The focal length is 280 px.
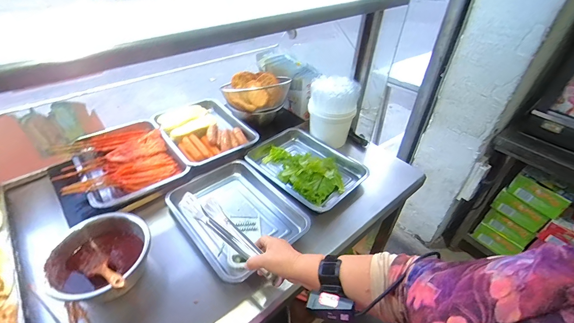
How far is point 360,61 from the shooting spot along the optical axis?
0.924 metres

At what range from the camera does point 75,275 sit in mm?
588

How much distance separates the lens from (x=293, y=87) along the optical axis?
3.534 ft

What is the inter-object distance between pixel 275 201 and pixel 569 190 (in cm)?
126.8

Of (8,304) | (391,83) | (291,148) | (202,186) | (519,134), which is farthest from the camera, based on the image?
(391,83)

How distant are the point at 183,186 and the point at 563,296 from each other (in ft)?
2.602

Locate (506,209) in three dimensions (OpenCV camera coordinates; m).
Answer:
(1.075, 0.234, 1.398)

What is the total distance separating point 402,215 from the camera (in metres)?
1.740

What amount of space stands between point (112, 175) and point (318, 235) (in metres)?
0.591

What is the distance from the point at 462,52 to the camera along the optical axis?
118.7 cm

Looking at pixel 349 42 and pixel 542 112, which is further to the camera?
pixel 542 112

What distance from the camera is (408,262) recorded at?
41.1 cm

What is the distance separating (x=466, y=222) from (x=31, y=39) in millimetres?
2233

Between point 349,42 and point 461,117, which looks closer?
point 349,42

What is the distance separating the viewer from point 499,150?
48.85 inches

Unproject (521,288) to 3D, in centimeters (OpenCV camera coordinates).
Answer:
(15.2, 8.3, 18.5)

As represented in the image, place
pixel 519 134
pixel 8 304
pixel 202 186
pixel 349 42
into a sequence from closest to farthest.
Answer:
pixel 8 304
pixel 202 186
pixel 349 42
pixel 519 134

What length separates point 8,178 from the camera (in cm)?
84.3

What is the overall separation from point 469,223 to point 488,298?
5.313 ft

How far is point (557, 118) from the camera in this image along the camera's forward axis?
112.8 centimetres

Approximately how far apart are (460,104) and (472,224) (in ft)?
2.317

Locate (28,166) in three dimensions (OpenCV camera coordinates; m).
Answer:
(-0.786, 0.014, 0.867)

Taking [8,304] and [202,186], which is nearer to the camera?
[8,304]
